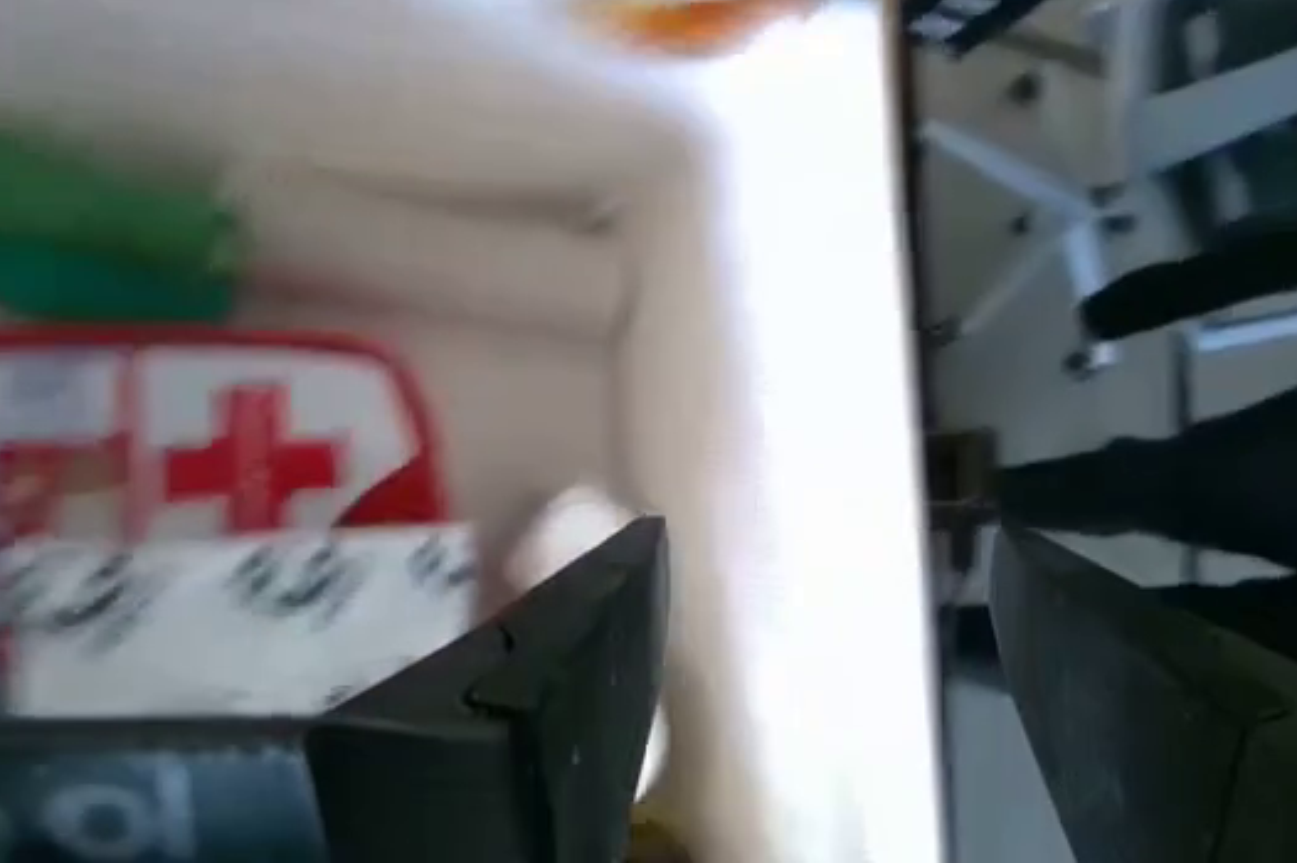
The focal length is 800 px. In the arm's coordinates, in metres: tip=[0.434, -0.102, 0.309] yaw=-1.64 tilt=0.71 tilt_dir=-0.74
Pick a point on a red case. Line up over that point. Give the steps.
Red case: at (247, 445)
Where the gripper would land: (493, 573)
Offset right in the picture ~ -0.091 m
Offset up in the picture ~ 0.040 m
Picture right, in the arm's axes = (cos(yaw), sin(yaw)) = (cos(-1.64), sin(-1.64)) = (-0.069, -0.998)
Picture up, in the arm's axes = (-sin(yaw), cos(yaw)) = (0.998, -0.069)
Move = offset right * picture right + offset up * picture up = -0.091 * (-0.069, -0.998) + 0.040 * (0.998, -0.069) = (0.046, 0.088) m
New position = tip + move = (0.434, -0.102) + (0.046, 0.088) = (0.480, -0.014) m
Distance to move = sqrt(0.046**2 + 0.088**2) = 0.099 m
Lined up to begin with (within 0.02 m)? 0.099 >= 0.02, so no
